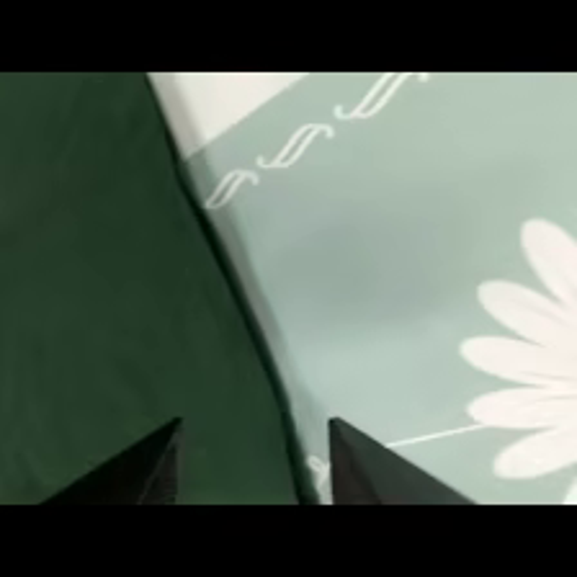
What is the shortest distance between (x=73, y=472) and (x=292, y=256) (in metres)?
0.186

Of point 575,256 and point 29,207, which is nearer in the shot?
point 575,256

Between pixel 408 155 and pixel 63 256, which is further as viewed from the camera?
pixel 63 256

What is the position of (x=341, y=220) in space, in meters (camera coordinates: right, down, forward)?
(0.034, -0.037, 0.219)

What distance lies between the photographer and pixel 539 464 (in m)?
0.204

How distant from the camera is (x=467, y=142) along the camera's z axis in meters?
0.189

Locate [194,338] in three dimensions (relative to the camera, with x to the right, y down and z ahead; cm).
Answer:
(-2.5, 0.8, 26.6)

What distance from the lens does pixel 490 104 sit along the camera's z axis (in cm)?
18.3

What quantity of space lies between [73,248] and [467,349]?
0.188 m

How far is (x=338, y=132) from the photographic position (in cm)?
21.3

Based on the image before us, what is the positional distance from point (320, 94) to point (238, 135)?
0.123ft

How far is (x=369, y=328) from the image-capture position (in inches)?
8.88

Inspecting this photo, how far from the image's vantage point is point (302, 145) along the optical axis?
0.222 m

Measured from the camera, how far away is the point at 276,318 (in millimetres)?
247

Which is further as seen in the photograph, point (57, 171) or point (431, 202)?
point (57, 171)

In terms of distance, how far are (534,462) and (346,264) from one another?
0.314 ft

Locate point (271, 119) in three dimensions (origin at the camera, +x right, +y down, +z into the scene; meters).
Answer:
(0.008, -0.077, 0.225)

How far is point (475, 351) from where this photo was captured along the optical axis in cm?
20.5

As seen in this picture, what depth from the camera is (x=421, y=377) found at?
0.715 ft

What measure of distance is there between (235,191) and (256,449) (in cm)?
11.4

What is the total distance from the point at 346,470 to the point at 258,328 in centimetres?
9.1
